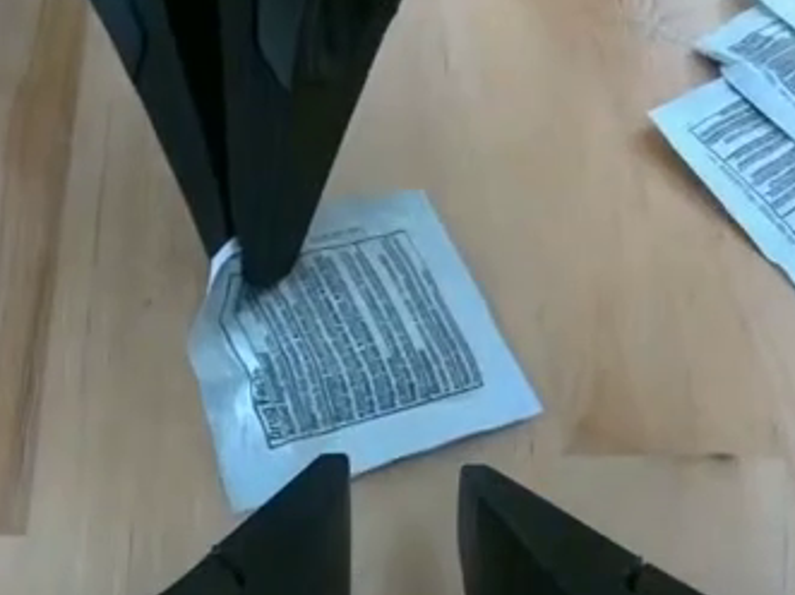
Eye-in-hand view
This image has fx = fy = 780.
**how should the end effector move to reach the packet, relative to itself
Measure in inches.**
0.2 to the left; 0.4 up; 1.3 forward

